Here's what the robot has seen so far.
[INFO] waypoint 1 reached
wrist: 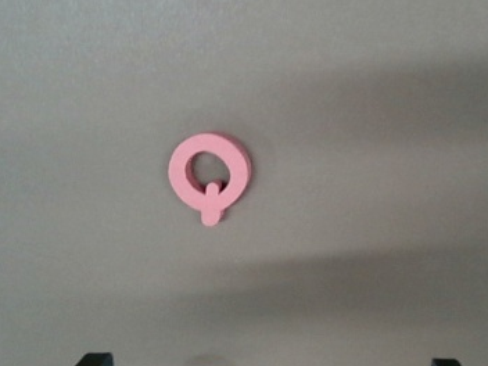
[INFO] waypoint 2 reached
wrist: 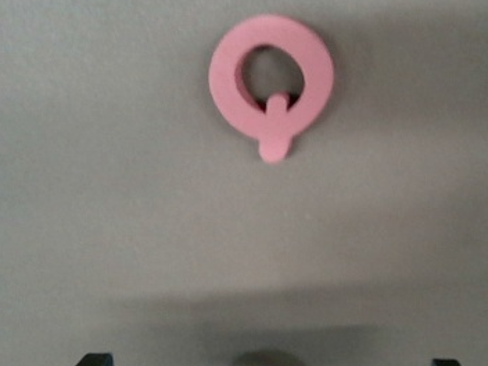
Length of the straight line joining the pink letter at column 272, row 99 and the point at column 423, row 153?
The distance is about 0.046 metres.

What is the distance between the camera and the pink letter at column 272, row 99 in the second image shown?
0.145 metres from the camera.

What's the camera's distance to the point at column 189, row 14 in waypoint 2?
0.149 metres from the camera.

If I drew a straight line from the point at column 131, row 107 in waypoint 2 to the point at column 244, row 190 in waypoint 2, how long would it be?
About 0.041 metres, straight-line.

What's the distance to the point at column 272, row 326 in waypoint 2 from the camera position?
The depth is 0.175 metres.

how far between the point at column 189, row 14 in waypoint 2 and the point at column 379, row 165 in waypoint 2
Close to 0.067 metres.

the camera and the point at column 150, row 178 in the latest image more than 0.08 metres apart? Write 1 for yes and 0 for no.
1

